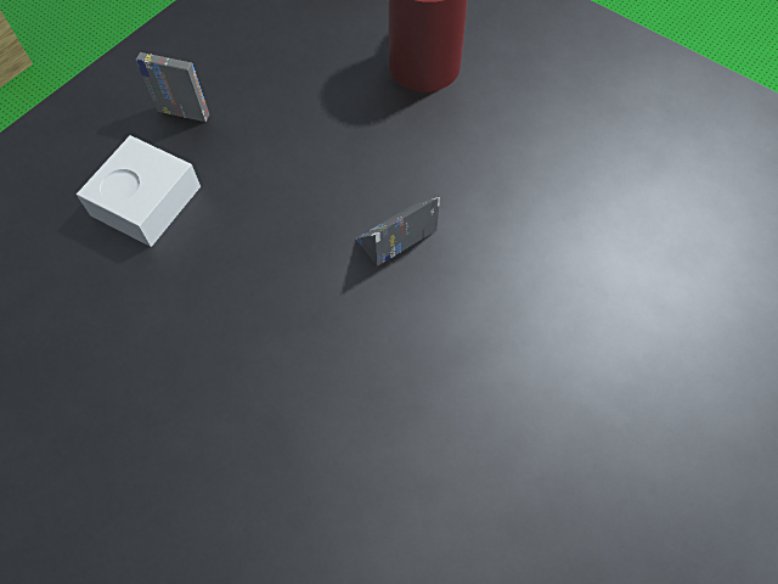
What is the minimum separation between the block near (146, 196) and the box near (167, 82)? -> Approximately 2.2 inches
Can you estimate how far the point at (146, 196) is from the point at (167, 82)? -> Approximately 4.6 inches
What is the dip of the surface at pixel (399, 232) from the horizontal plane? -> Approximately 90 deg
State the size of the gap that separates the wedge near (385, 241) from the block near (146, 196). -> Approximately 6.0 inches
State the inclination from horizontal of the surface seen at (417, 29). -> Approximately 90 deg
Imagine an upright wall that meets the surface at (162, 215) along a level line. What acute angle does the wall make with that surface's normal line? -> Approximately 90 deg
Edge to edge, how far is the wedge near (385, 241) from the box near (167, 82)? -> Approximately 7.7 inches
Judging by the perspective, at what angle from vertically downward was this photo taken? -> Approximately 28 deg
